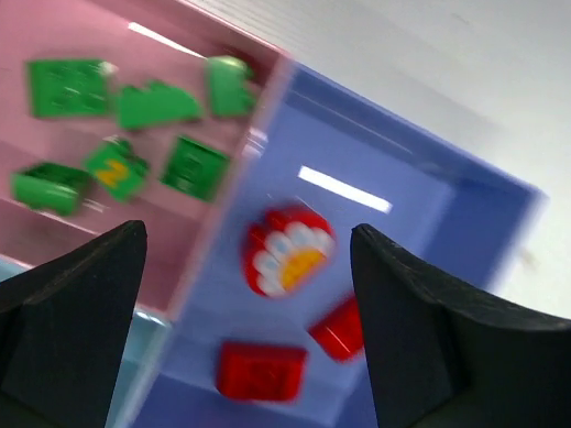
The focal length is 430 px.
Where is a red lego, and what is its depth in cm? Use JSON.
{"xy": [256, 373], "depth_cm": 28.4}
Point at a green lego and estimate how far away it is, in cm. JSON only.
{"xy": [195, 171], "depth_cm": 25.6}
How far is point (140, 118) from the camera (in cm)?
23.9
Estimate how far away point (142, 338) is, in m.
0.287
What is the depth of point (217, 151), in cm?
25.1
